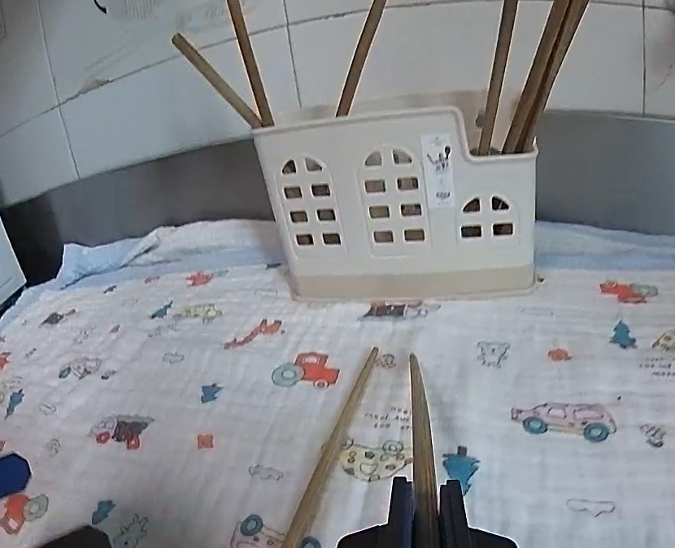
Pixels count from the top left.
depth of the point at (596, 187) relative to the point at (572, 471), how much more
Behind the point at (572, 471), at a greater camera distance, sits the point at (596, 187), by 21.1 cm.
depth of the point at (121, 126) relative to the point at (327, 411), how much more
Behind the point at (327, 411), at a greater camera distance, sits the point at (121, 126), by 27.5 cm.
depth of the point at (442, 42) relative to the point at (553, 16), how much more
Behind the point at (553, 16), at a greater camera distance, sits the point at (442, 42), by 19.9 cm.
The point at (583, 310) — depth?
The range from the camera to the point at (583, 310) is 31.6 cm.
